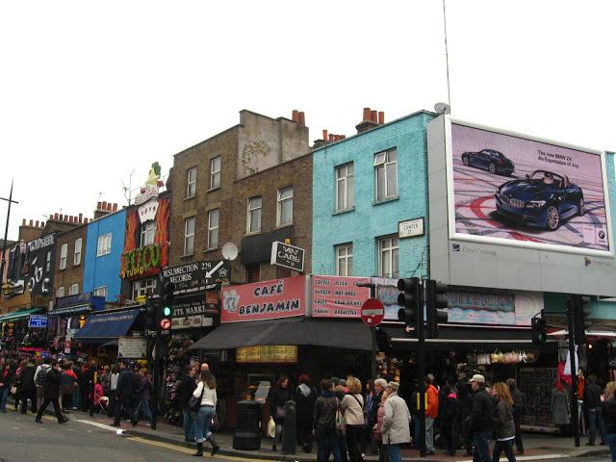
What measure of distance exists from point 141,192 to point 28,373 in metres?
15.0

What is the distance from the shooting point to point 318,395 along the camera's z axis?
15.8 metres

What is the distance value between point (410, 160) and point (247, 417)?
991cm

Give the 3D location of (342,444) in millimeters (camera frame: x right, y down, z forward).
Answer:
(585, 3649, 11492)

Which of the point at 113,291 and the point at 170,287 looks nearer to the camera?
the point at 170,287

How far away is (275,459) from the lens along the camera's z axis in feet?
44.6

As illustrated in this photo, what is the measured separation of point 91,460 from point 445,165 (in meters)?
12.9

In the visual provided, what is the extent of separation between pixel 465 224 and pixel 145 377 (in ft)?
34.0

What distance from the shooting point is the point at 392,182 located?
21516 mm

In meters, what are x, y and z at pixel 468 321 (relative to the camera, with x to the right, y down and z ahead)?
(4.77, 2.71, 20.00)

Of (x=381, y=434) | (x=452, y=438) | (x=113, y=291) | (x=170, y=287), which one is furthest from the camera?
(x=113, y=291)

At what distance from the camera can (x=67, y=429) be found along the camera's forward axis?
1664 centimetres

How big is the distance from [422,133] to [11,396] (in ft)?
64.9

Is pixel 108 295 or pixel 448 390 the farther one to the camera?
pixel 108 295

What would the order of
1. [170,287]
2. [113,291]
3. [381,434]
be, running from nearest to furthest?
[381,434] → [170,287] → [113,291]

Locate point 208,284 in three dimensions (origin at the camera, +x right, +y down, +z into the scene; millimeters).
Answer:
(-3338, 1790, 22500)

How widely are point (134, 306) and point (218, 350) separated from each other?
718 centimetres

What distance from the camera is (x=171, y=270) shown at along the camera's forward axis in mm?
24594

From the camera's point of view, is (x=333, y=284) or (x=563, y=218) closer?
(x=333, y=284)

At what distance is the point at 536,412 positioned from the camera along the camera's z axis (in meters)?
19.5

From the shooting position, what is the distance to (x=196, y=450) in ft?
46.5

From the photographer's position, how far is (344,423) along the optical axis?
1135 centimetres

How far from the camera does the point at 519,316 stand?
2109 centimetres
